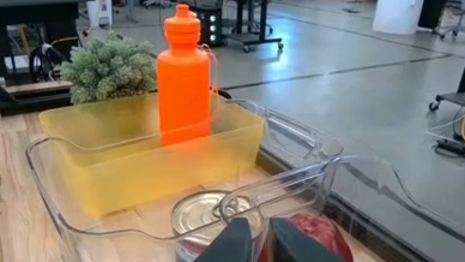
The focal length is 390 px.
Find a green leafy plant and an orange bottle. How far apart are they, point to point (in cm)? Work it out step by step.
Green leafy plant: pixel (108, 70), depth ≈ 55.8 cm
Orange bottle: pixel (182, 60), depth ≈ 50.9 cm
Difference across the image ≈ 11.2 cm
Depth difference = 55.8 - 50.9 = 4.9 cm
Straight-line distance = √(difference across the image² + depth difference²) = √(11.2² + 4.9²) = 12.2 cm
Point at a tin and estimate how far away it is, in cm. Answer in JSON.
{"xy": [199, 224], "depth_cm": 35.1}
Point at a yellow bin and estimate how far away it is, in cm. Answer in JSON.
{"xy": [121, 171], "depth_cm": 41.8}
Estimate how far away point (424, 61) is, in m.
4.728
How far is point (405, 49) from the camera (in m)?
5.219
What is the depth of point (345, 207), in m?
0.426
